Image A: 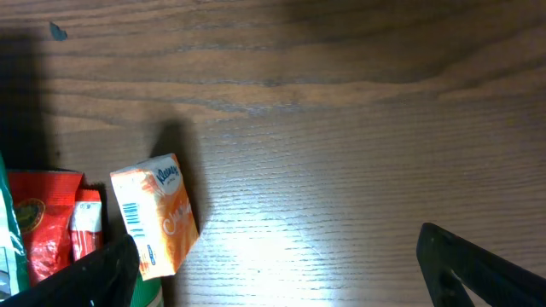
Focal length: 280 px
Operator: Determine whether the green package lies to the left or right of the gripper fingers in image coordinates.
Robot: left
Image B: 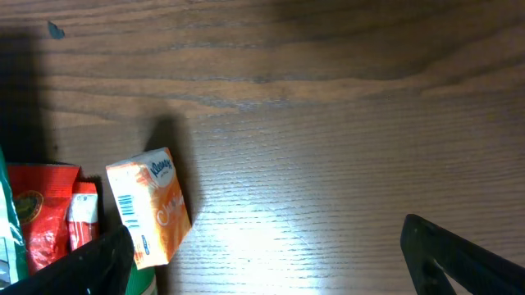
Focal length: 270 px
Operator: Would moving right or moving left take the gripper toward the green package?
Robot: left
